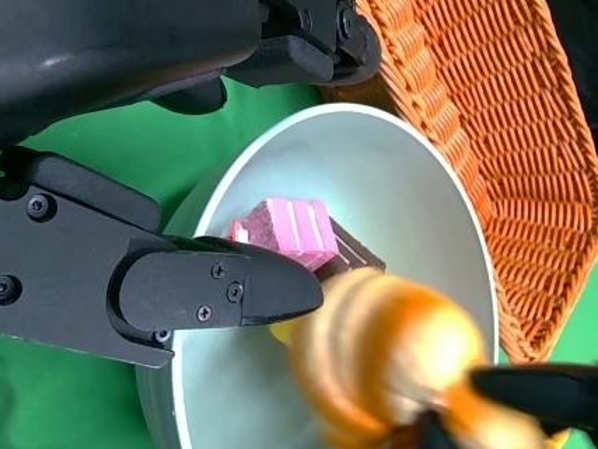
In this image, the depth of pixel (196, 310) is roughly 4.9 inches.
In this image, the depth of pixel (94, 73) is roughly 3.0 inches.
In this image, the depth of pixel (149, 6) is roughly 3.2 inches.
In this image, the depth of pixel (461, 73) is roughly 17.1 inches.
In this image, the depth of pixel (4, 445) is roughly 9.1 inches.
